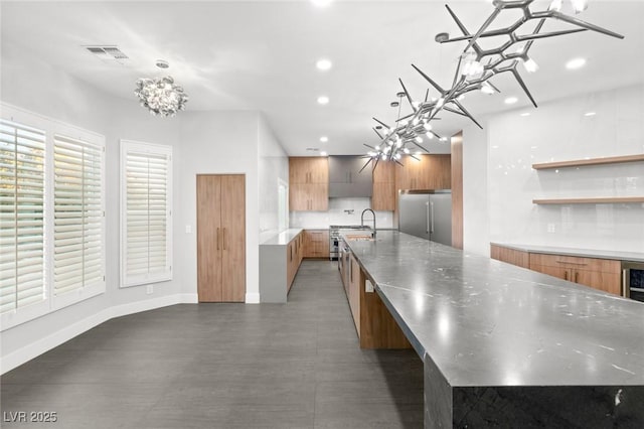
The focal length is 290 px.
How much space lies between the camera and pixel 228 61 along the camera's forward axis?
302cm

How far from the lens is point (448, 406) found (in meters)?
0.70

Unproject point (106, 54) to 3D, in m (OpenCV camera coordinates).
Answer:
(-2.10, -1.55, 2.86)

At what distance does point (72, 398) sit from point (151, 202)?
259cm

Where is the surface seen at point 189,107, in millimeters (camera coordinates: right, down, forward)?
(-1926, -1560, 4277)

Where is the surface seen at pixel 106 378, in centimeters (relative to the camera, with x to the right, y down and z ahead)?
(-177, 134, 241)

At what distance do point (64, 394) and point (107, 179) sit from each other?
2560 millimetres

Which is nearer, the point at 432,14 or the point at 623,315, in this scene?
the point at 623,315

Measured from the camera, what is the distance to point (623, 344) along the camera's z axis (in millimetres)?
901

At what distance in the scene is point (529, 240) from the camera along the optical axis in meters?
4.48

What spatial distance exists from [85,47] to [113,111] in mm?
1300

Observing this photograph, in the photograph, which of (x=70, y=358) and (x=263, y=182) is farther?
(x=263, y=182)

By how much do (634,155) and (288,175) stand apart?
266 inches

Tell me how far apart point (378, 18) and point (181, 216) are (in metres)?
3.68

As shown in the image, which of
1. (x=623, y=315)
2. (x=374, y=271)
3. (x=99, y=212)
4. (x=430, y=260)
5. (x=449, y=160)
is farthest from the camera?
(x=449, y=160)

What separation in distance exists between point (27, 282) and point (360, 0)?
12.3 ft

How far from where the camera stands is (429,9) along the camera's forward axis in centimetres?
225

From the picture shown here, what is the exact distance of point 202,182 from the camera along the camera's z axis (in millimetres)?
4453

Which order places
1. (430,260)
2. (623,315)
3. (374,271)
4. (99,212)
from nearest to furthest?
1. (623,315)
2. (374,271)
3. (430,260)
4. (99,212)

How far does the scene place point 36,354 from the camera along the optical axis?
2.79 meters

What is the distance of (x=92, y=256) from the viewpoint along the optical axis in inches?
139

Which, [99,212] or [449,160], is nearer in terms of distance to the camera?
[99,212]

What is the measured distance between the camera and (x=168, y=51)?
2812 millimetres
